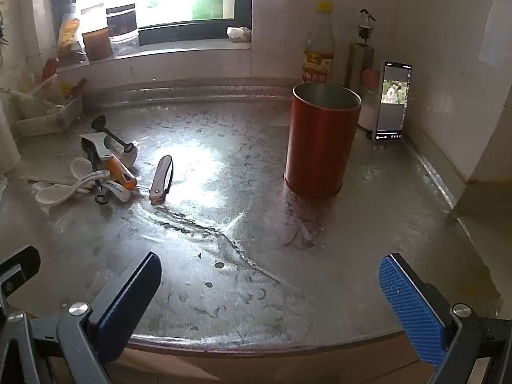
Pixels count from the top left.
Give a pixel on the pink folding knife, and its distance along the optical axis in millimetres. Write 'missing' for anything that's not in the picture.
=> (161, 178), 365 millimeters
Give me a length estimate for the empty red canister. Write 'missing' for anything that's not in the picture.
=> Around 161 millimeters.
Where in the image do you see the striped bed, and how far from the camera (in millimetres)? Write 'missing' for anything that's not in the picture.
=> missing
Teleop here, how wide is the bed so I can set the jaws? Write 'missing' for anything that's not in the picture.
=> missing
